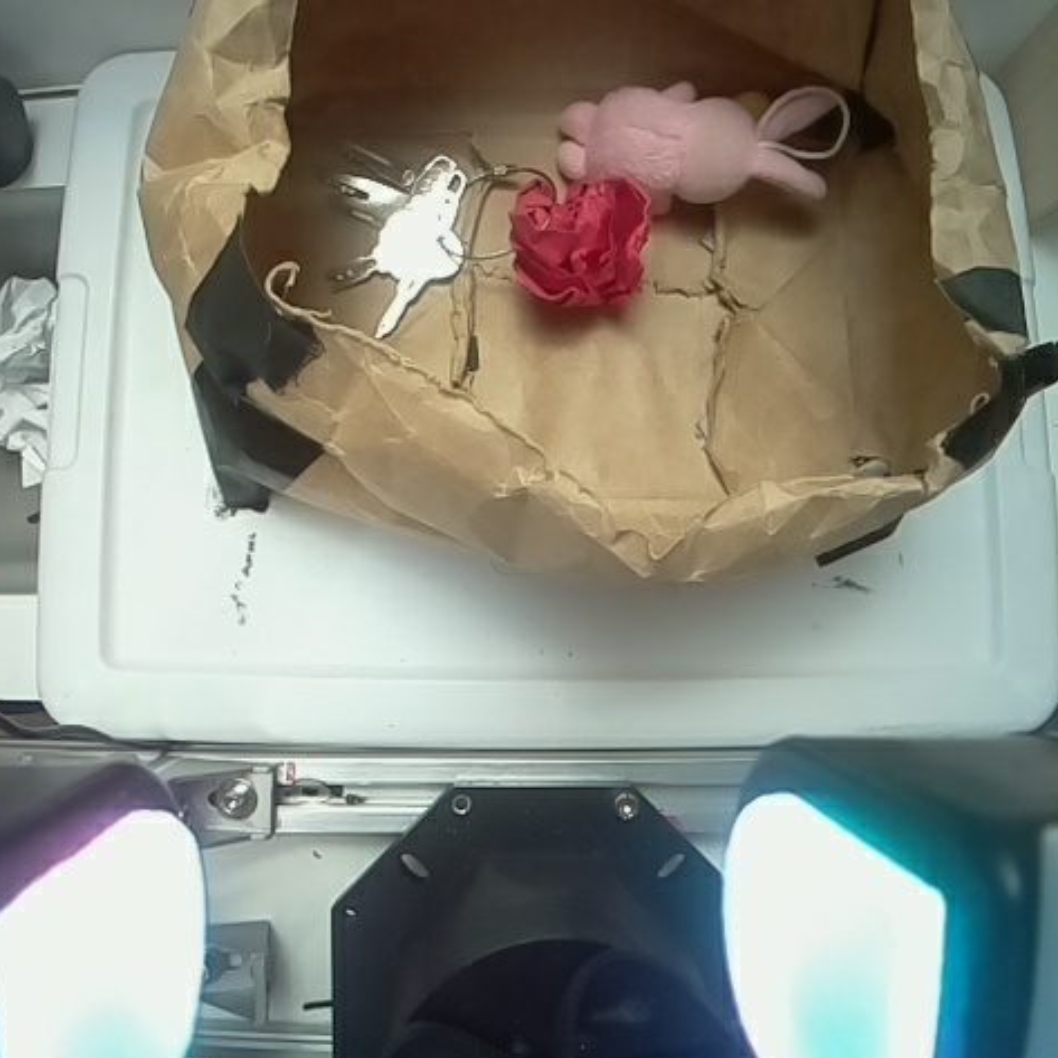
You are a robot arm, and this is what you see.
1. Can you tell me whether the paper bag tray or the pink bunny is closer to the camera?
paper bag tray
2. How wide is the red rosette where the fingers would close on it in m? A rough figure will do. Number only.
0.05
3. Work out how far the red rosette is from the camera's viewpoint. In m, please. A rough figure will do. Number only.
0.26
